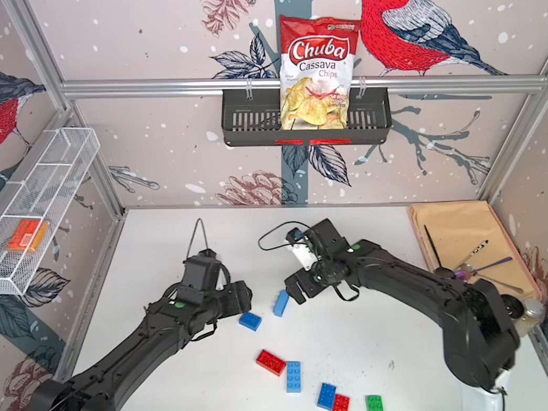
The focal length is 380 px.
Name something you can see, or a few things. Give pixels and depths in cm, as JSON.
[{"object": "spoon with patterned handle", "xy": [479, 248], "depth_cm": 110.6}, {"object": "orange block in basket", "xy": [27, 236], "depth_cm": 72.7}, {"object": "chuba cassava chips bag", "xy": [318, 53], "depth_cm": 86.2}]
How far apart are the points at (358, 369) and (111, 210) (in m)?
0.910
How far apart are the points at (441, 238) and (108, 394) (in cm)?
98.8
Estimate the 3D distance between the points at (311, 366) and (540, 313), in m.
0.536
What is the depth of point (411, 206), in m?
1.203
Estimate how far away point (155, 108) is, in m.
1.029
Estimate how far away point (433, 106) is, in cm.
104.5
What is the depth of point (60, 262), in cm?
98.1
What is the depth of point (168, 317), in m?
0.603
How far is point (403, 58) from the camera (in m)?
0.941
